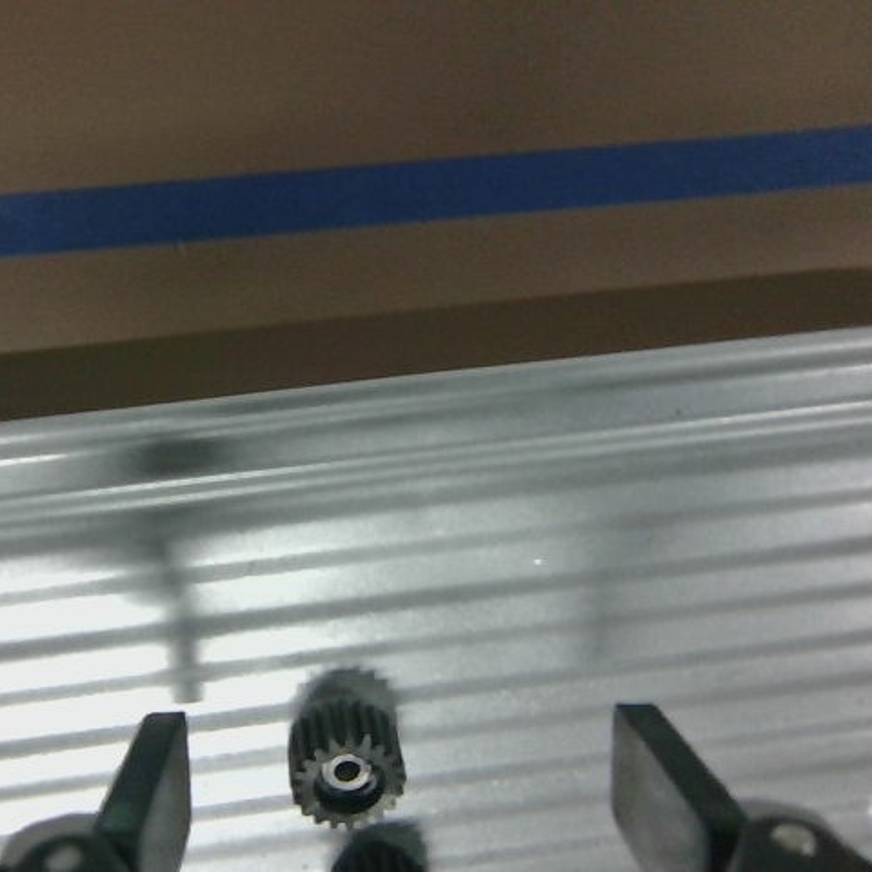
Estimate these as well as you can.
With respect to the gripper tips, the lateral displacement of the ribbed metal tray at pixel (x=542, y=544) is 28 millimeters right.
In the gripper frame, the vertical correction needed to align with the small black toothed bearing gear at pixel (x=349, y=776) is 8 millimeters down.
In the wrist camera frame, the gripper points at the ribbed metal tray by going up.
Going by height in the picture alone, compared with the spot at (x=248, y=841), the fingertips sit higher.
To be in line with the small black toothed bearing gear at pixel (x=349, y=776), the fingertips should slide 9 millimeters left.
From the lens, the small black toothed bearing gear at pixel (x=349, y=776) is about 162 millimeters away.
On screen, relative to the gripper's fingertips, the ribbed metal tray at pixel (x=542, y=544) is higher.
